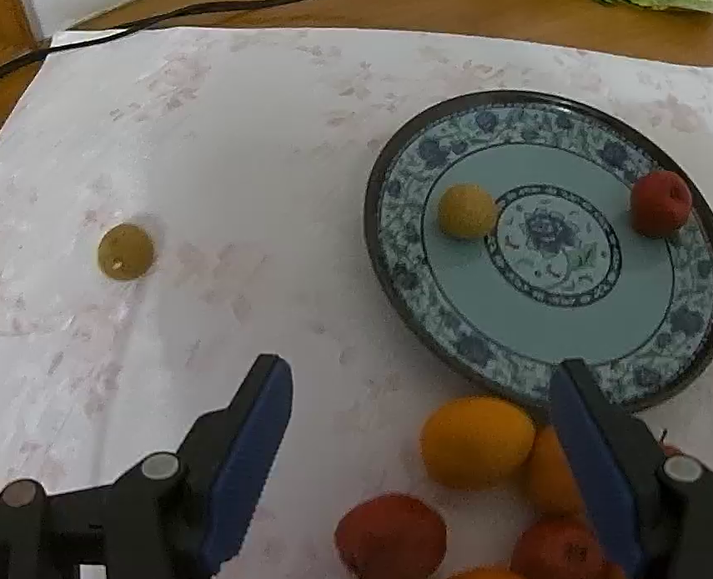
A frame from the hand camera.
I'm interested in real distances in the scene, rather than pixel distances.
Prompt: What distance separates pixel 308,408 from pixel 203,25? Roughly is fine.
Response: 28 centimetres

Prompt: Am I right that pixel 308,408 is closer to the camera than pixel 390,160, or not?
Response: Yes

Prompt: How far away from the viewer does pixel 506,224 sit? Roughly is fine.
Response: 22 centimetres

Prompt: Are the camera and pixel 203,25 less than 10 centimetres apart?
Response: No

